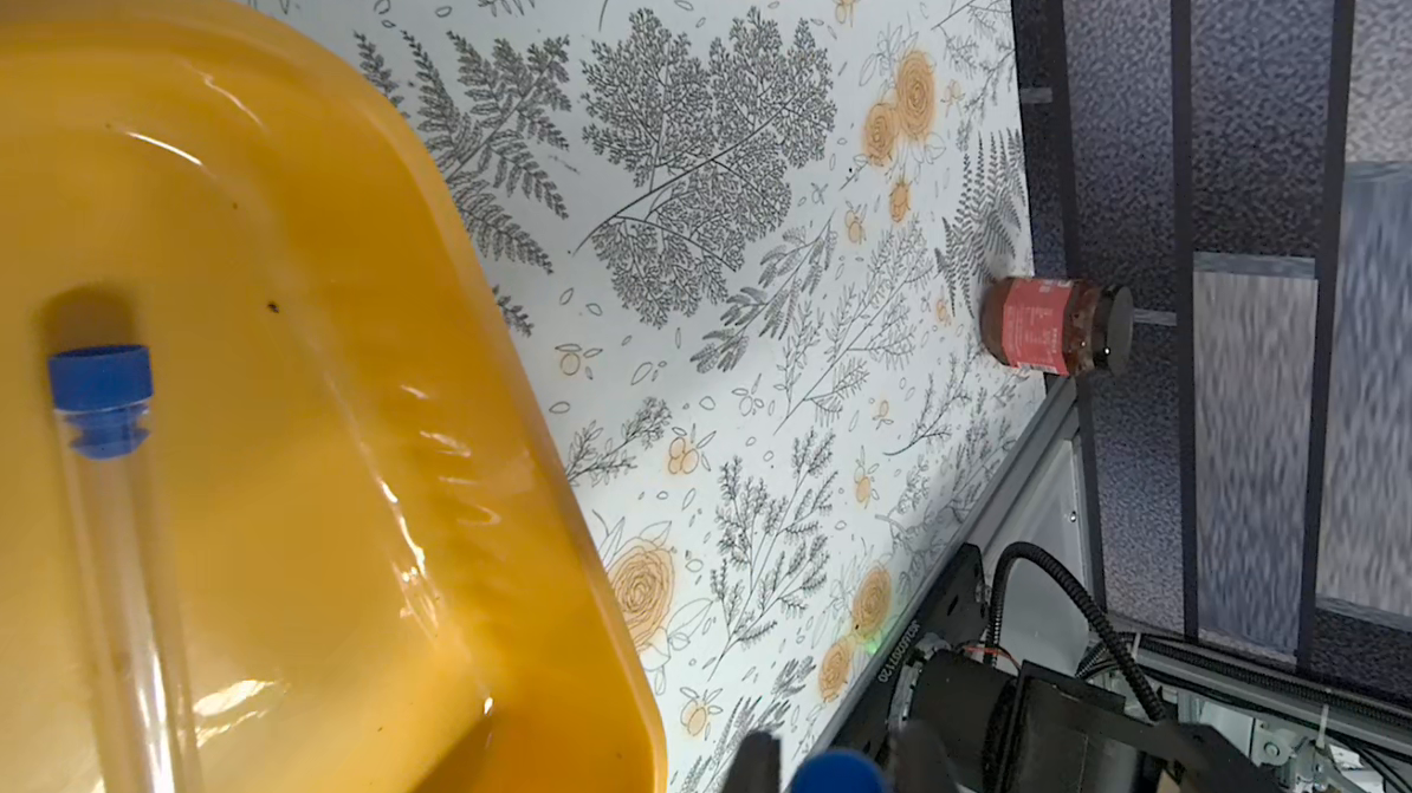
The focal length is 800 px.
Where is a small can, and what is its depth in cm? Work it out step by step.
Position in the image: (1054, 326)
Edge pixels: (981, 323), (1132, 330)
Span in the image = √((1132 − 981)² + (330 − 323)²) = 151 px
Actual span ≈ 9.2 cm
Distance from the camera = focal length × actual span ÷ span in the image = 800 × 9.2 ÷ 151 = 48.7 cm
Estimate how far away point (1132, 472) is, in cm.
70.3
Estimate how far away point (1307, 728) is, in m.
0.68
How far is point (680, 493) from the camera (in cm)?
31.8
